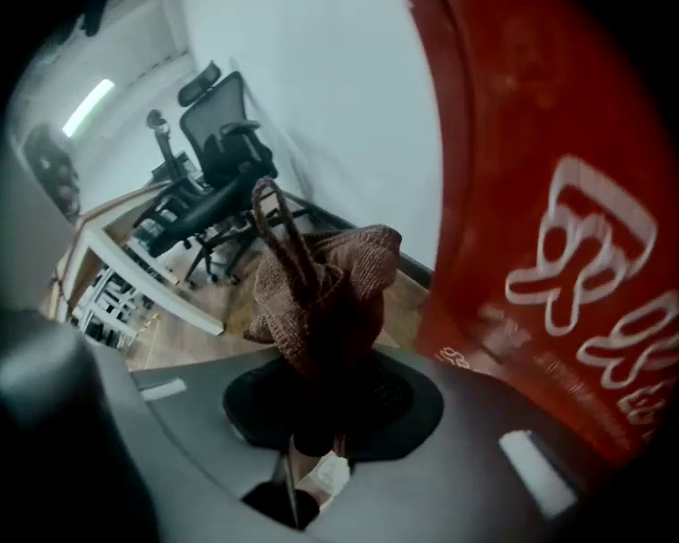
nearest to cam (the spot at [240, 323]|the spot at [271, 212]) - The spot at [240, 323].
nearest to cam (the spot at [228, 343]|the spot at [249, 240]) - The spot at [228, 343].
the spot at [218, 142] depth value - 60 centimetres.
